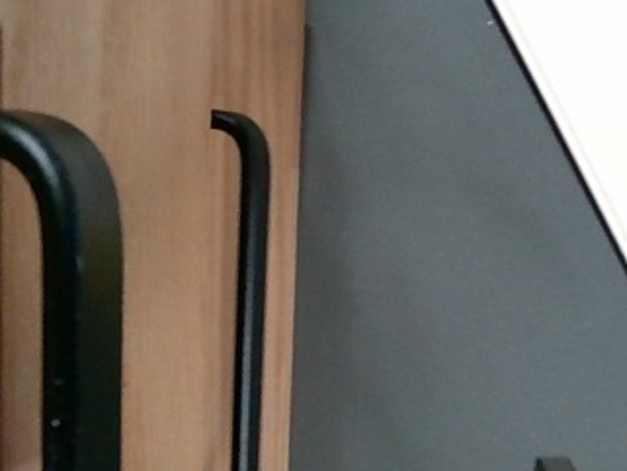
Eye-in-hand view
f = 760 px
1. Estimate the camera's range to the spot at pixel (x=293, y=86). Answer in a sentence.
The spot at pixel (x=293, y=86) sits about 37.9 centimetres away.
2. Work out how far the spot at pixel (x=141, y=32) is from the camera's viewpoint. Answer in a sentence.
It's about 20.5 centimetres away.
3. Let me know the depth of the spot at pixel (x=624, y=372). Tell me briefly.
35.4 centimetres, roughly.
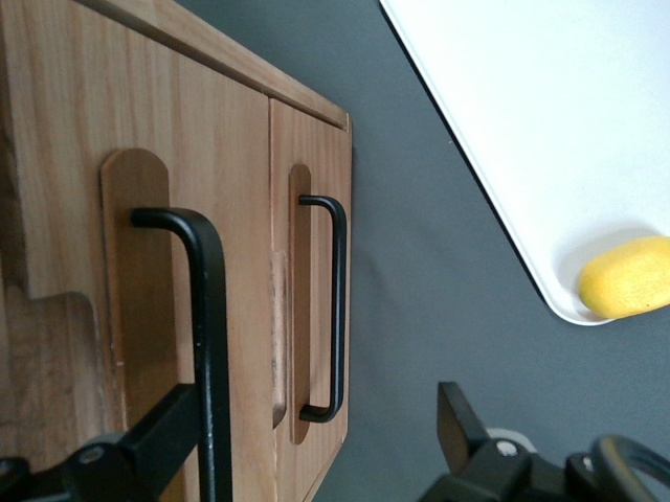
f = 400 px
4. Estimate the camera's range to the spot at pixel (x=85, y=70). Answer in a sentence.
The spot at pixel (x=85, y=70) sits about 12.7 centimetres away.
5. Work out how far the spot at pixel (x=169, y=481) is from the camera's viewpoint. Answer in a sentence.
It's about 11.5 centimetres away.
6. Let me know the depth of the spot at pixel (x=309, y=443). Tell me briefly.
33.3 centimetres, roughly.
